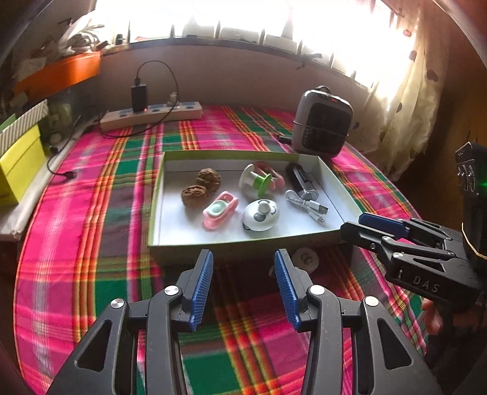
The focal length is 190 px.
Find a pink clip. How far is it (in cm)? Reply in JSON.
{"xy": [224, 206], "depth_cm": 19.0}
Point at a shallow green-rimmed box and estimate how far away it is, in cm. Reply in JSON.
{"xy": [178, 236], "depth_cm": 17.9}
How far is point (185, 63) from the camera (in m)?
0.407
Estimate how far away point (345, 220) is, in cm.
23.4
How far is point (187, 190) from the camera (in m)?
0.196
